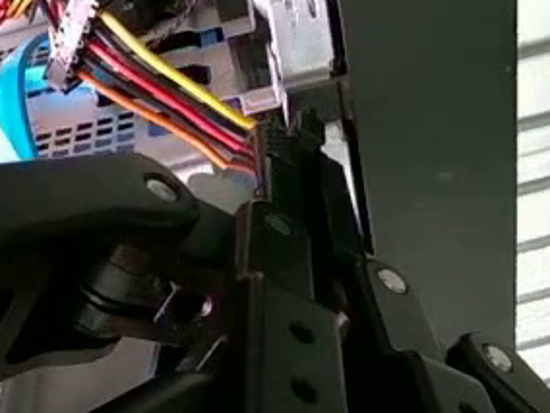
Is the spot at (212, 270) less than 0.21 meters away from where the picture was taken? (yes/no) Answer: Yes.
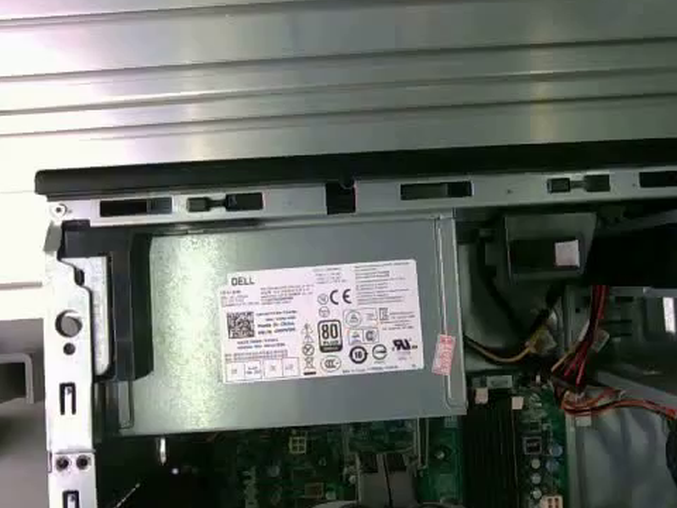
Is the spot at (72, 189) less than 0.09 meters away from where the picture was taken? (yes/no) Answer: No.
